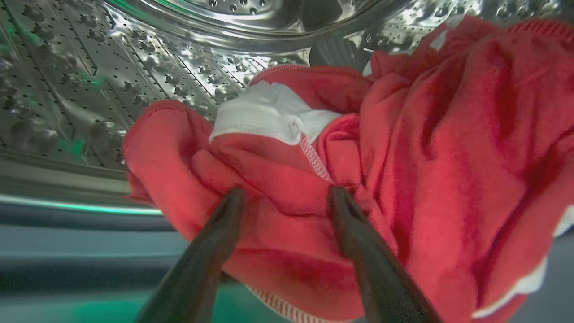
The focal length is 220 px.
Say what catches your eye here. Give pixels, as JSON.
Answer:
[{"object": "drum", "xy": [67, 89]}, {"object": "clothes", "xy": [403, 157]}]

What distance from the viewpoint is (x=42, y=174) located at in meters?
0.106
